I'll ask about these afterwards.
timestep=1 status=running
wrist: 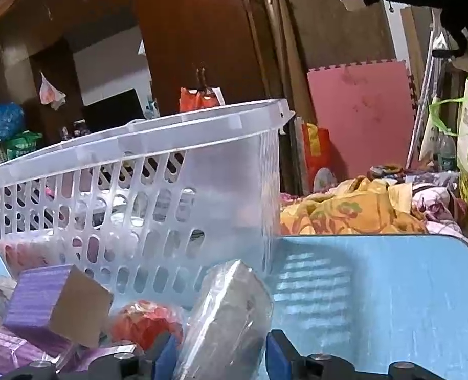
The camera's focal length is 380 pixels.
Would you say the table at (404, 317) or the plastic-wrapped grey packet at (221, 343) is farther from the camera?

the table

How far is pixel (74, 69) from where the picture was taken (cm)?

roughly 329.0 centimetres

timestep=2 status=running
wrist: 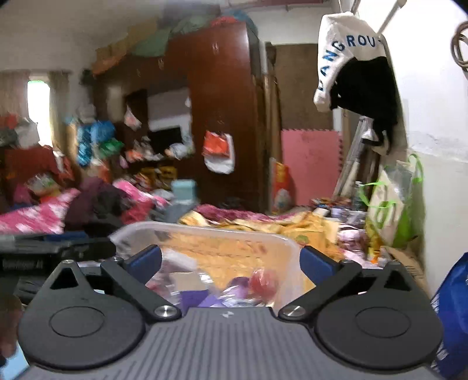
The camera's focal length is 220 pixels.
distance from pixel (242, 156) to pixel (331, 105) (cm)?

roughly 146.3 centimetres

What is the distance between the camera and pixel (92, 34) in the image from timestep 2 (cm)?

roughly 233.5 centimetres

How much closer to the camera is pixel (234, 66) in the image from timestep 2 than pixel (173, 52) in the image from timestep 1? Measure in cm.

39.1 centimetres

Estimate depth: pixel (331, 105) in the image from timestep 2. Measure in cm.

roughly 93.7 centimetres

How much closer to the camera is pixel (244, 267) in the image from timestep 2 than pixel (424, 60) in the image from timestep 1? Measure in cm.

198.5 centimetres

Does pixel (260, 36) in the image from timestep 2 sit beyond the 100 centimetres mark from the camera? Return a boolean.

true

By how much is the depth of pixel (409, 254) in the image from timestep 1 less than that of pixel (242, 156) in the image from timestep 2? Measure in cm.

206.4 centimetres

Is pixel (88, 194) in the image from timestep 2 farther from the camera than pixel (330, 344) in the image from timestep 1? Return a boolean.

true

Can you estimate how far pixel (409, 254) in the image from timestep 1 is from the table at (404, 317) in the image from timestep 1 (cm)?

roughly 9.1 centimetres

